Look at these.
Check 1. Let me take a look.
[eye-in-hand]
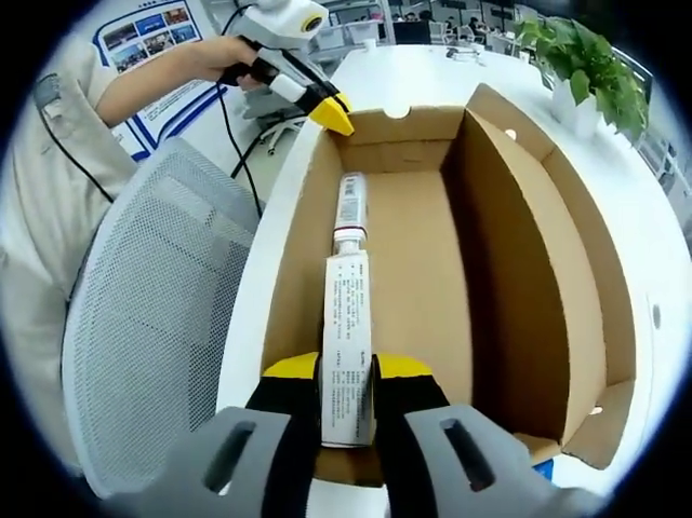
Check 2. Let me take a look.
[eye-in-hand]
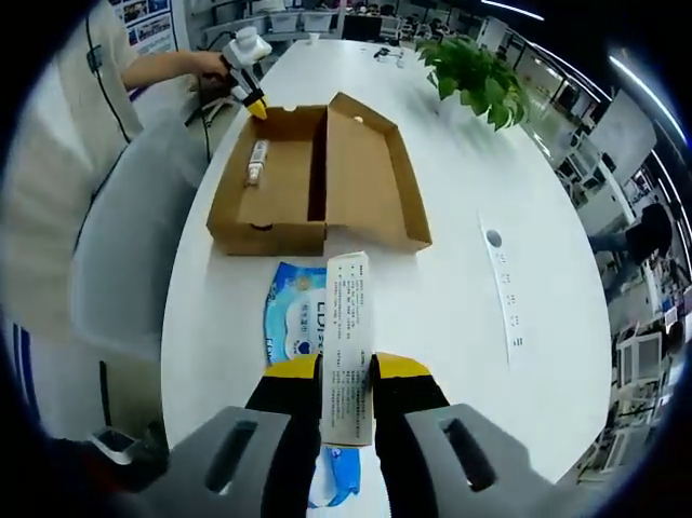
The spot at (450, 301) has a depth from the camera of 33 cm.
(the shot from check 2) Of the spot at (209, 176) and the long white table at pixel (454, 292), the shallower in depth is the long white table at pixel (454, 292).
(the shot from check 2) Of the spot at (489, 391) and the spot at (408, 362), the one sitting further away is the spot at (489, 391).
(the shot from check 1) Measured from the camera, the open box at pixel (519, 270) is 12 cm away.
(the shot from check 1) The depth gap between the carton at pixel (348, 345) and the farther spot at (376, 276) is 9 cm.
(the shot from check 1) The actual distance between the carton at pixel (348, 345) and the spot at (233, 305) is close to 22 cm.
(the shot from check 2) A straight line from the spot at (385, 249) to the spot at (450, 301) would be 13 cm long.
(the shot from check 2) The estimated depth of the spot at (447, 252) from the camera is 37 cm.
